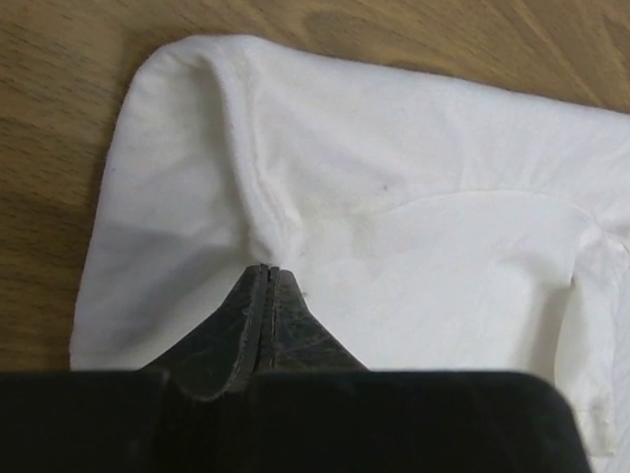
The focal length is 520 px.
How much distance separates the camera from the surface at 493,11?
19 cm

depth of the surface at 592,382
25 cm

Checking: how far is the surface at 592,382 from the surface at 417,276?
12 cm

